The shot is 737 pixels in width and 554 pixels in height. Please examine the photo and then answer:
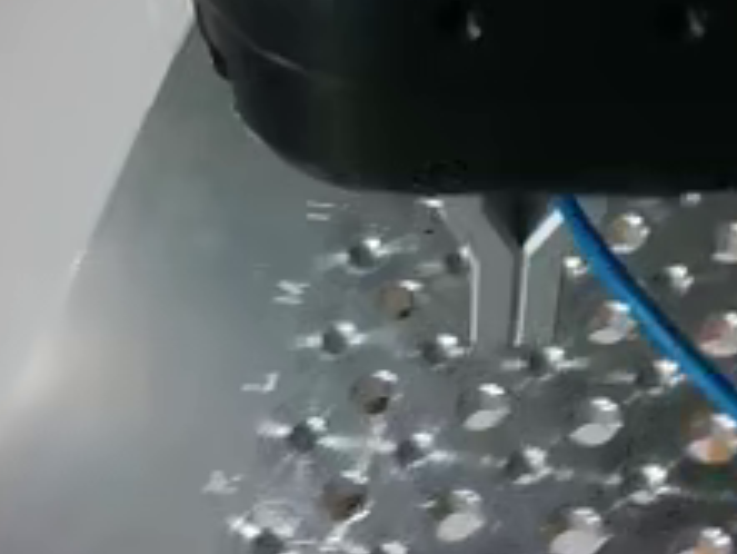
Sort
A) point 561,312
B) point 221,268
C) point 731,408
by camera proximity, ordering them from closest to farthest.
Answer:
point 731,408 → point 561,312 → point 221,268

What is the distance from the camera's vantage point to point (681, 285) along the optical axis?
0.606 feet

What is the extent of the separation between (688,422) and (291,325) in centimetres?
7.7

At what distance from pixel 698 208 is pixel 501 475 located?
2.59 inches

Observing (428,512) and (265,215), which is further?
(265,215)

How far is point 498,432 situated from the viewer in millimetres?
178

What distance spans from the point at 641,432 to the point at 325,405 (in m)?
0.06

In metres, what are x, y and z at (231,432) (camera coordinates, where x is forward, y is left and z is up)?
(0.189, 0.025, -0.029)

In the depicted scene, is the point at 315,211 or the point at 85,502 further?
the point at 315,211

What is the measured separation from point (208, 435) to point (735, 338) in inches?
3.83

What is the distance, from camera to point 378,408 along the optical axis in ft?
0.61

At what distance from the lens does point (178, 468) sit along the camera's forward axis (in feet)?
0.61

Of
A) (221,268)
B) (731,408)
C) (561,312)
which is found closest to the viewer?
(731,408)

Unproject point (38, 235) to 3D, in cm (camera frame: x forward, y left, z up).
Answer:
(22.7, 7.2, 0.9)

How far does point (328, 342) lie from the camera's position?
0.20 m

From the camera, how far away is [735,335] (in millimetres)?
177

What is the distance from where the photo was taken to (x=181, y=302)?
0.682 ft

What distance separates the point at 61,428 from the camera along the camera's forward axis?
0.20 m

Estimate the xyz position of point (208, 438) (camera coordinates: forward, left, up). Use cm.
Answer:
(18.9, 2.9, -3.0)

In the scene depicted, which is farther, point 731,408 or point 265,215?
point 265,215

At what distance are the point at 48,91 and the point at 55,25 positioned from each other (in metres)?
0.02

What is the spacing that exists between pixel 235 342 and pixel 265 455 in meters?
0.03

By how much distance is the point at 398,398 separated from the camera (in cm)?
18.5
